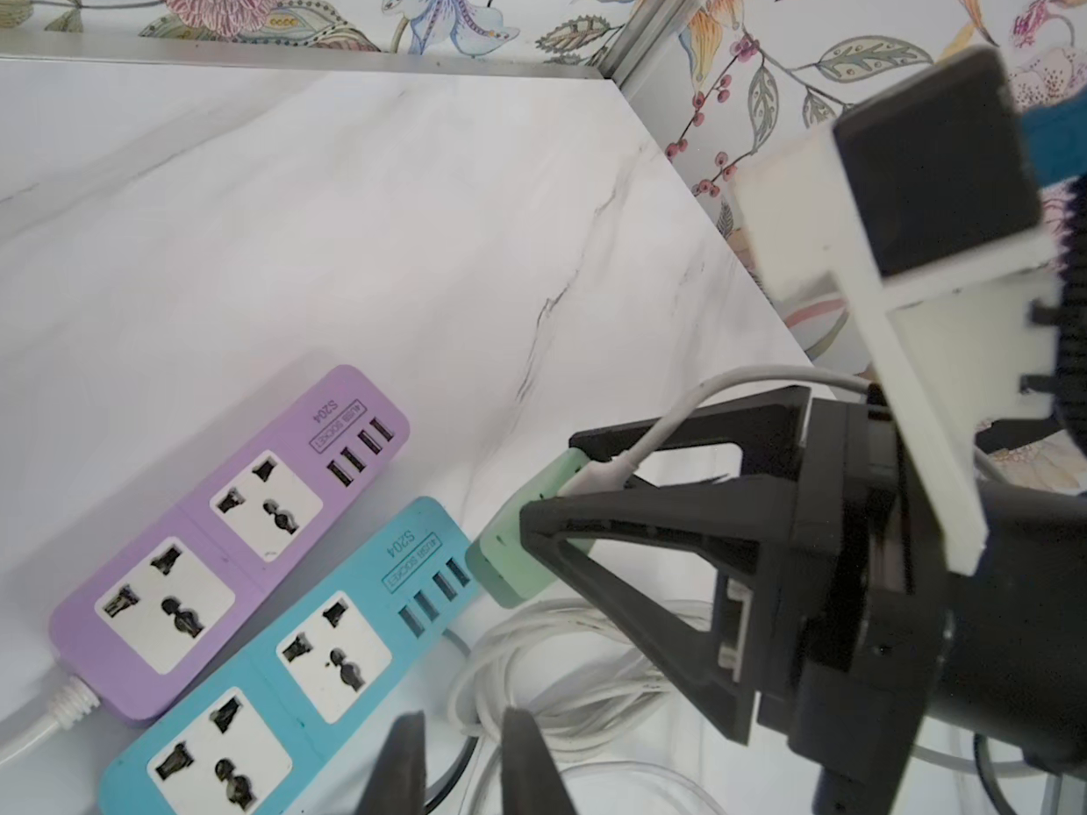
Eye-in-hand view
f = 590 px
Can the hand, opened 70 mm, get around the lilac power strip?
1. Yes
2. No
1
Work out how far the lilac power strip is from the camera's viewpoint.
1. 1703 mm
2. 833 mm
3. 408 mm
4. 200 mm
4
